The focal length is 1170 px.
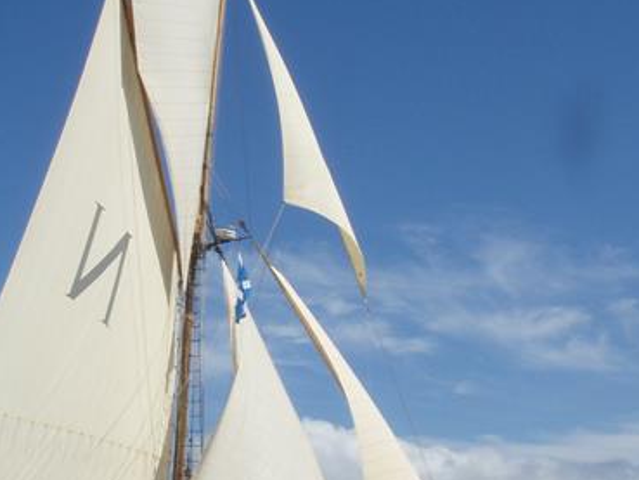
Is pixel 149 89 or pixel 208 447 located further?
pixel 149 89

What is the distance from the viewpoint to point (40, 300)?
129 feet

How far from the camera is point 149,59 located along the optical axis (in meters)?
44.2

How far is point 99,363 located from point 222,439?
587cm

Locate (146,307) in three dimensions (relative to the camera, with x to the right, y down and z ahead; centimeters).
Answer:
(-634, 247, 4255)

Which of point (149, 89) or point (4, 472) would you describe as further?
point (149, 89)

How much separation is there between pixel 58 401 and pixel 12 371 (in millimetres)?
1883

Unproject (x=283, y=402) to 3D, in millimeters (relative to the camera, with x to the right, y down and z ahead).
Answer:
(-1234, 5502, 39382)

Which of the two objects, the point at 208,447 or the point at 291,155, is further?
the point at 291,155

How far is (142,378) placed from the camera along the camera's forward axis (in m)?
41.7

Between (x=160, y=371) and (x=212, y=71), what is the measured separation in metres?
11.9

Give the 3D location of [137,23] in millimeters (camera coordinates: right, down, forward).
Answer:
(-6823, -8080, 44122)

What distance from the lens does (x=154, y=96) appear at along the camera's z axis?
4402 cm

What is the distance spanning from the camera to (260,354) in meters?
40.0

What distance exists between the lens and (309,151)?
4359 centimetres

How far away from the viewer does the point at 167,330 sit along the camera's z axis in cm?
4332

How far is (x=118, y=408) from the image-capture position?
40.6 meters

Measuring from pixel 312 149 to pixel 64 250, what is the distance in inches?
392

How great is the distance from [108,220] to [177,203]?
324 centimetres

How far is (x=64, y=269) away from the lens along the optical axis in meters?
39.9

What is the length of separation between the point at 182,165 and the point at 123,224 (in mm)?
3699
